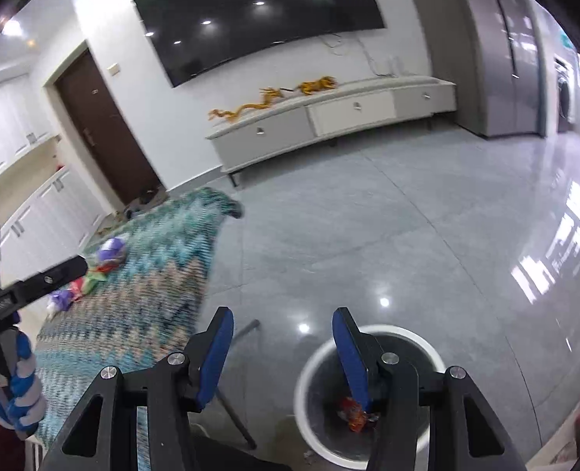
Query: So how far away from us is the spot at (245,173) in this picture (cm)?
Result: Estimated at 172.5 centimeters.
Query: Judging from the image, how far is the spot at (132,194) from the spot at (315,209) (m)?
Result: Just about 2.362 meters.
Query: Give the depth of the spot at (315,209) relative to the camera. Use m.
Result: Somewhere near 1.136 meters.
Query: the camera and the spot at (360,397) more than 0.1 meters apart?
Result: no
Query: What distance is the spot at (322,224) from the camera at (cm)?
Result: Approximately 104.0 centimeters.
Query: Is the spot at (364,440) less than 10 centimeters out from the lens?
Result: no
